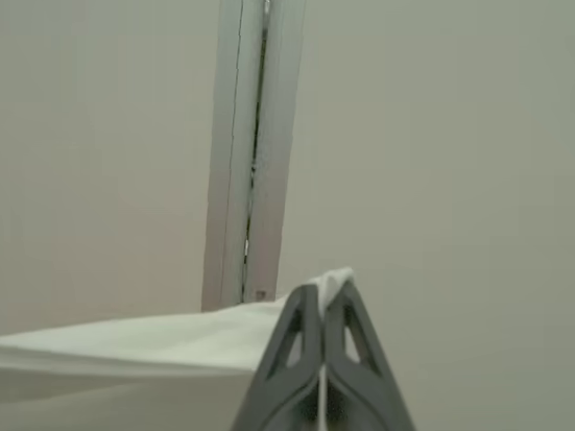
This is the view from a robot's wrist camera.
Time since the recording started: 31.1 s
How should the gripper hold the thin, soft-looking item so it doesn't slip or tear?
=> Grip firmly, pull gently
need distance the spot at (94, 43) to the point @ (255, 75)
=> 149 millimetres
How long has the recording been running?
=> 31.1 seconds
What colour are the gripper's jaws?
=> The gripper's jaws are dark grey.
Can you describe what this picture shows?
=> A dark gripper is holding a piece of white, cloth-like material in front of a plain pale surface, with a tall vertical strip running up the background.
